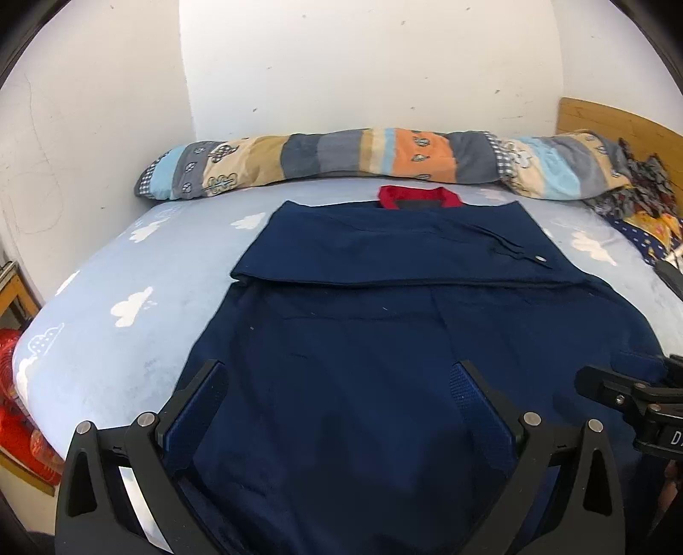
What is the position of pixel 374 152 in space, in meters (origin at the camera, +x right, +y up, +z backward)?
(0.090, 0.352, -0.621)

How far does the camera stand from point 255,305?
0.954 feet

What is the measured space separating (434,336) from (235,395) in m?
0.188

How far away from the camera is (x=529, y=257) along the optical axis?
317mm

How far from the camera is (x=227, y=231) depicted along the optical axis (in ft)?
1.625

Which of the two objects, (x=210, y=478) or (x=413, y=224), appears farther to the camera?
(x=413, y=224)

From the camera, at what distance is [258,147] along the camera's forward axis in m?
0.676

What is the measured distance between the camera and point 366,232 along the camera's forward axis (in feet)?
1.224

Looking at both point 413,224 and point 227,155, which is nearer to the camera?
point 413,224

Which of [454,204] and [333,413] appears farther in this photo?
[454,204]

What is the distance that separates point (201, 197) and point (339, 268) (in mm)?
677

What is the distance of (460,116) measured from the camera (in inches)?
36.03

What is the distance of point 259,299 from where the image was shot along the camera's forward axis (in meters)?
0.300

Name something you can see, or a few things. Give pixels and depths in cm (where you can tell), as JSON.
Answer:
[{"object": "long patchwork bolster", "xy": [383, 157], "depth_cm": 62.1}, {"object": "red collar", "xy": [420, 197], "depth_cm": 50.5}, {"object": "wooden headboard", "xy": [620, 124]}, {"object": "large navy garment", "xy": [362, 341], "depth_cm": 24.2}]

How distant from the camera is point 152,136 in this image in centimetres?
75.8

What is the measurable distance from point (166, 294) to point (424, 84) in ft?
3.956

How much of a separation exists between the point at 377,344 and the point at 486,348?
0.343 feet

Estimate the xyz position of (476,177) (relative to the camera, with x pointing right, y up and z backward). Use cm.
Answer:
(35.3, 28.5, -57.8)
